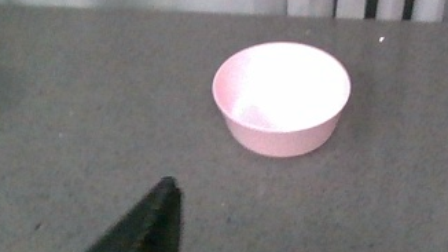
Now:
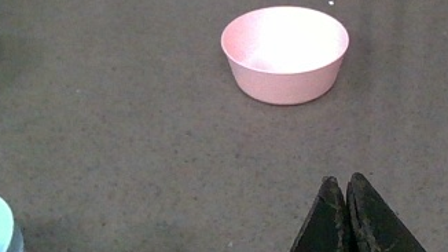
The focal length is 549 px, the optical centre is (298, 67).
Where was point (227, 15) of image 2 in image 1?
[221, 41]
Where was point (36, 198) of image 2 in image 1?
out of view
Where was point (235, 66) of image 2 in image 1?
[227, 118]
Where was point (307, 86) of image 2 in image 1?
[304, 141]
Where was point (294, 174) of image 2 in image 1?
[289, 245]
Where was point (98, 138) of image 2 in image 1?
[80, 196]
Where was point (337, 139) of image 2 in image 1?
[335, 202]
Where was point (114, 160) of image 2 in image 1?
[97, 224]
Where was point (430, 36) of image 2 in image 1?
[437, 70]
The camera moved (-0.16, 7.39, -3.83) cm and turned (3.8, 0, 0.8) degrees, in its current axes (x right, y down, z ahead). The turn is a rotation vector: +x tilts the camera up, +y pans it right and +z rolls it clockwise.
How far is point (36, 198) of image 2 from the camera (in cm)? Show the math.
In image 1: out of view, so can't triangulate
Estimated depth: about 41.0 cm
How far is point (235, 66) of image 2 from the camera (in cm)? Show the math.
In image 1: (227, 118)
Lens distortion: small
With the camera's turn undone = (227, 118) rotated by (-3.8, 0, -0.8) degrees = (227, 156)
Parallax in y = 156 - 66 = 90 px
Pixels from centre = 156 - 67 = 89 px
Depth = (focal length * move down - pixels from centre * move ahead) / parallax = (549 * 7.39 - 89 * (-3.83)) / 90 = (4057.11 - (-340.87)) / 90 = 4397.98 / 90 = 48.9 cm
